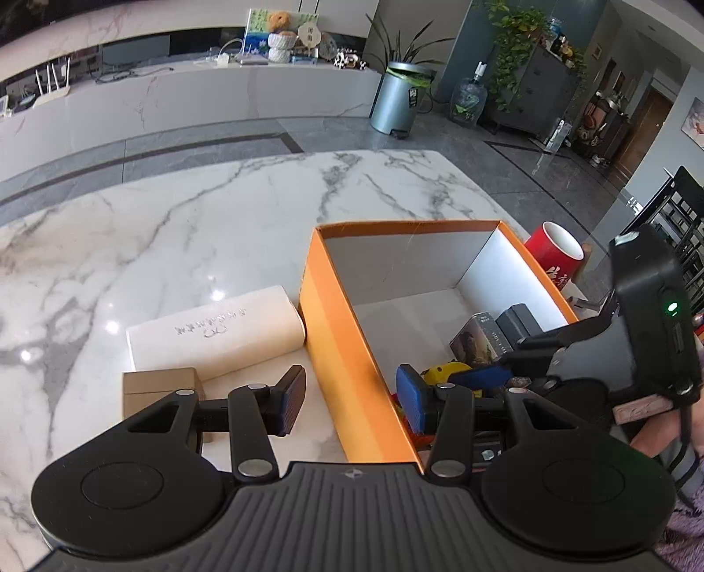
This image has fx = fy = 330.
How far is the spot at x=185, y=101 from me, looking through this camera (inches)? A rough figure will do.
48 in
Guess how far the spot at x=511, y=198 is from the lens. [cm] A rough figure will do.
164 cm
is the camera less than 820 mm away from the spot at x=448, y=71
no
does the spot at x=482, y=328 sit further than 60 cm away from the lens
no
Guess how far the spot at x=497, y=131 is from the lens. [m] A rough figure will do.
2.58 m
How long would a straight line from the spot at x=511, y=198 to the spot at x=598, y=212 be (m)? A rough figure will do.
1.30 m
